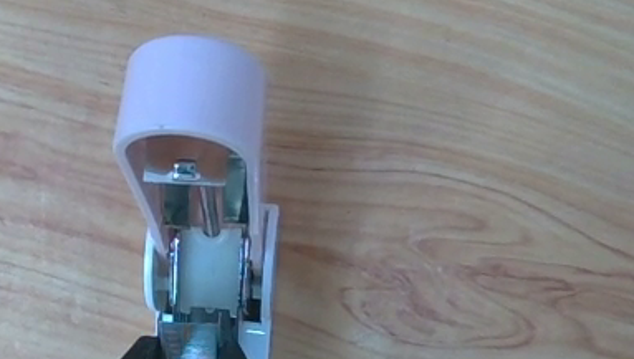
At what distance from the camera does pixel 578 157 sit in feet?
0.563

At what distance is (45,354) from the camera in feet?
0.563

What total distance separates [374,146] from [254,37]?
0.037 m

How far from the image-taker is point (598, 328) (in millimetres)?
175

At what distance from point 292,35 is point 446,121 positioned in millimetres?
40

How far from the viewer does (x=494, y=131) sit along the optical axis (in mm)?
171

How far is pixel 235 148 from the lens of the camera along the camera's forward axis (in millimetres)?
104

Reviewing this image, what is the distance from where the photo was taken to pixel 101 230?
0.170m

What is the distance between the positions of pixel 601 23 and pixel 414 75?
4.1 centimetres

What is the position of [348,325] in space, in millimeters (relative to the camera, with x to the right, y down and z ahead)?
(7, 35, 173)

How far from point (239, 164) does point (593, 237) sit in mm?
100

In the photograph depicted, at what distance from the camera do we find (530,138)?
17.1 centimetres

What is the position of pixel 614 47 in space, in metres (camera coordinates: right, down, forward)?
(0.064, -0.028, 0.170)

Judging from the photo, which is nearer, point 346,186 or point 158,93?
point 158,93

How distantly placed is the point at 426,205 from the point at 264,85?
72 millimetres

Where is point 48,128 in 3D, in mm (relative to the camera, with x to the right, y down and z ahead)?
(-65, -13, 168)

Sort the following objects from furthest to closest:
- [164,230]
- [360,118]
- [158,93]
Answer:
[360,118] → [164,230] → [158,93]

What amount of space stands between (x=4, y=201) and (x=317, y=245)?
0.078m

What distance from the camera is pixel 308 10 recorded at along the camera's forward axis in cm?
16.7

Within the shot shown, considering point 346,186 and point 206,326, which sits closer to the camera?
point 206,326

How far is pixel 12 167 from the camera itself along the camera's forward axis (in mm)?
168

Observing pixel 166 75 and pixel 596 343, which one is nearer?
pixel 166 75

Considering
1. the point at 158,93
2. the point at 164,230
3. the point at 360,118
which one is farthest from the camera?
the point at 360,118
